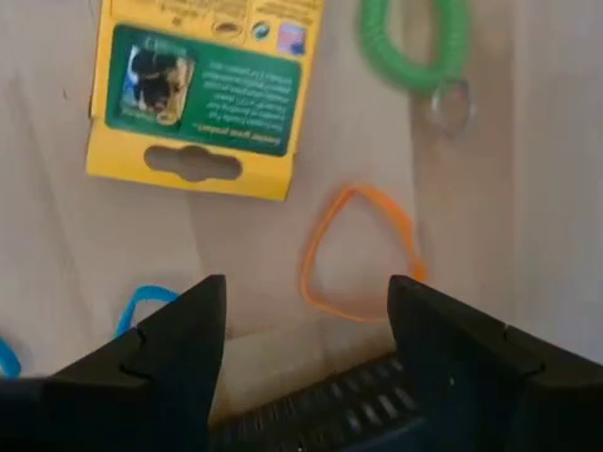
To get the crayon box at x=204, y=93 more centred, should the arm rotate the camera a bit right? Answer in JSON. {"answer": "no"}
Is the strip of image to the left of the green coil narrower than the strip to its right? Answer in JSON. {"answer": "no"}
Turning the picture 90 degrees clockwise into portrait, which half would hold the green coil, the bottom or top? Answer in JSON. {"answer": "bottom"}
